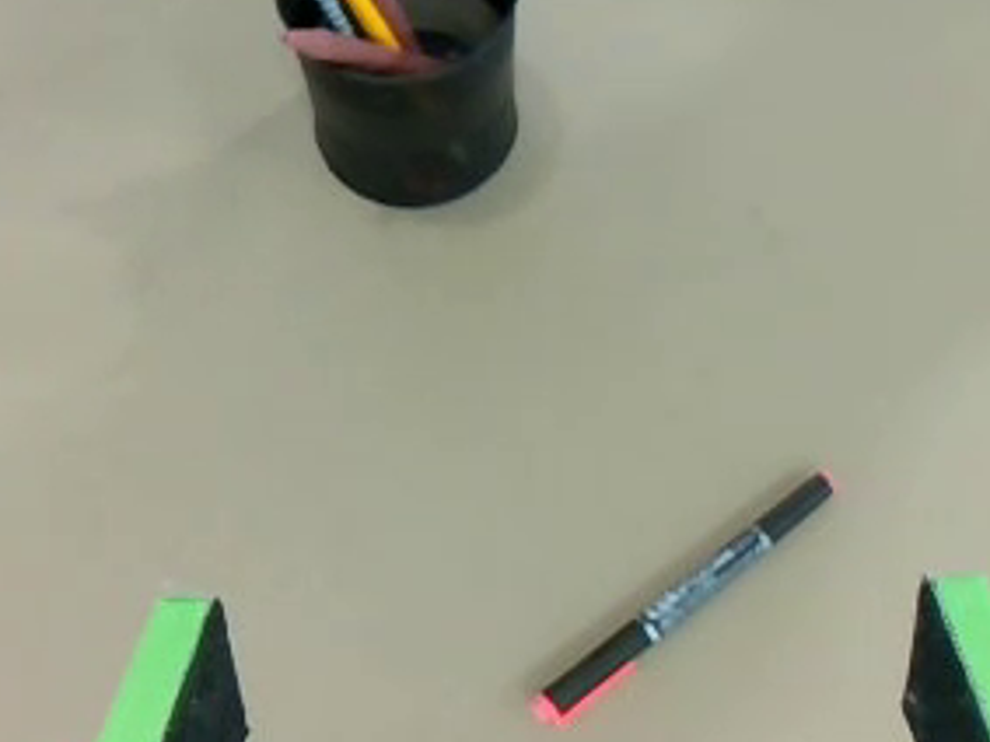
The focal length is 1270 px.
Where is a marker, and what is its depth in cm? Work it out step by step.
Location: (610, 663)
Opposite edges: (540, 720), (830, 483)
Span in the image = sqrt((830 - 540)^2 + (720 - 483)^2) = 375 px
Real span ≈ 13.3 cm
Depth = focal length * real span / span in the image = 1270 * 13.3 / 375 = 45.0 cm
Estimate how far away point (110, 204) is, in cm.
48.9
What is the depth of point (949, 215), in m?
0.50
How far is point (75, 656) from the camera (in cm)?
42.1
